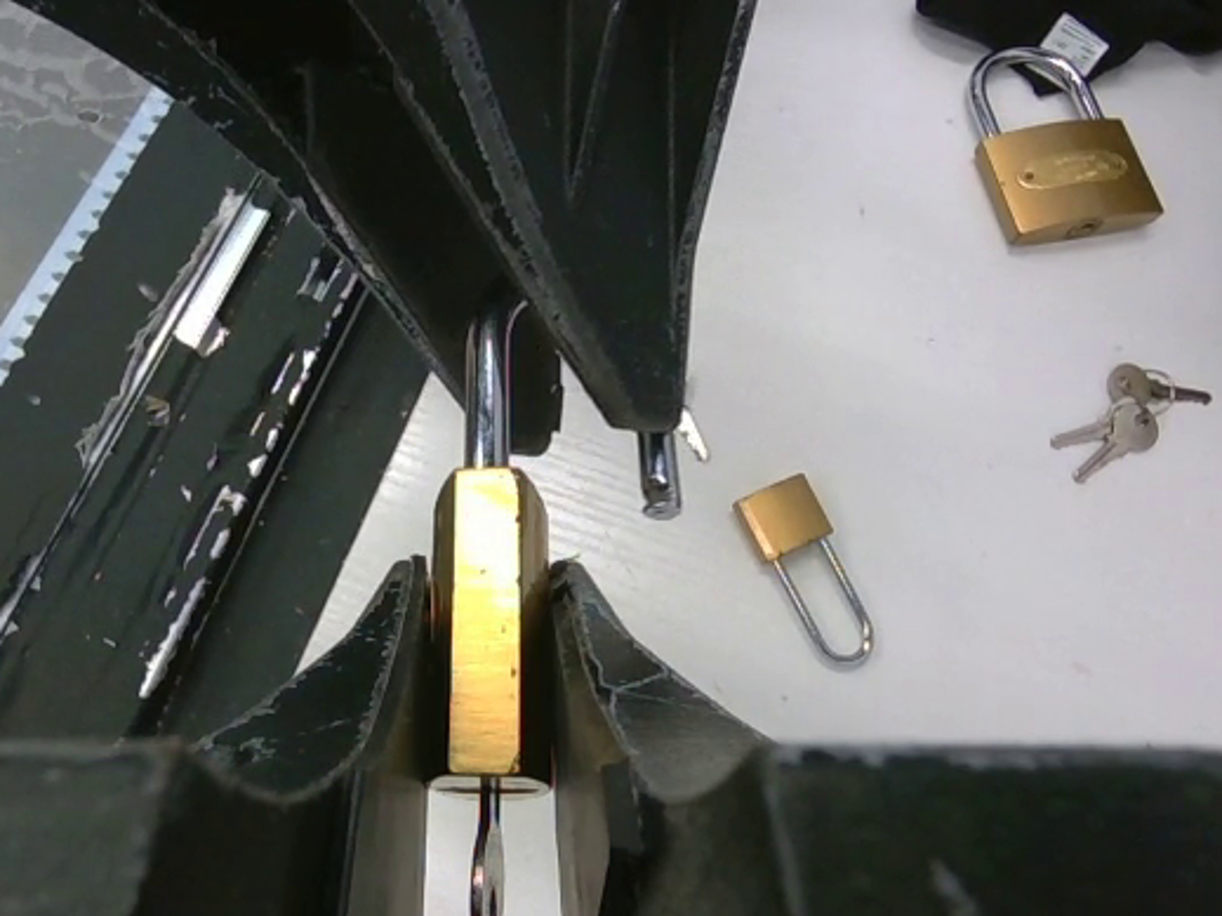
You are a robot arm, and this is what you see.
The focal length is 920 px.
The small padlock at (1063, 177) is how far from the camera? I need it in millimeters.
395mm
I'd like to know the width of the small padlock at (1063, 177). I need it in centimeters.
6.5cm
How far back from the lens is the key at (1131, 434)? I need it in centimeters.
37.1cm
